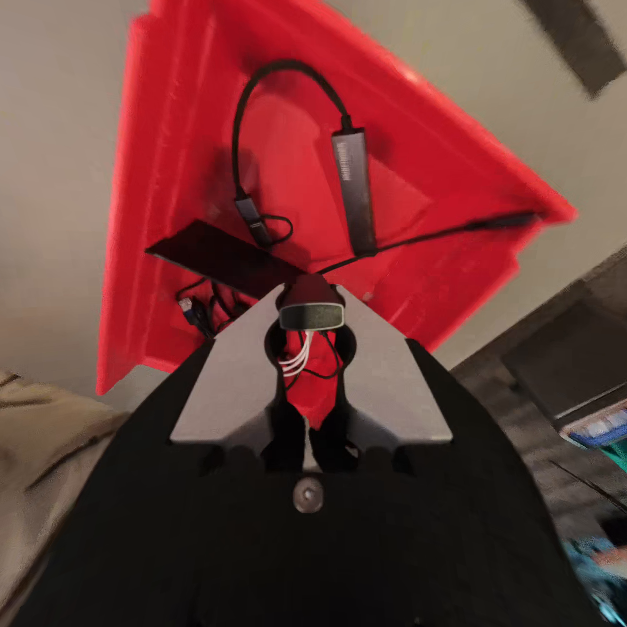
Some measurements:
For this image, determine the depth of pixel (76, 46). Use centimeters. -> 17.6 centimeters
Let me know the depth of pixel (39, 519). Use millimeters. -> 374 millimeters
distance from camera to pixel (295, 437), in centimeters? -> 16.0 centimeters
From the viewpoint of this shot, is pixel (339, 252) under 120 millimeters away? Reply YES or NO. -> NO
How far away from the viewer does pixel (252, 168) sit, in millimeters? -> 215 millimeters
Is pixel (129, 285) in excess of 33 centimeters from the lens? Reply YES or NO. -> NO
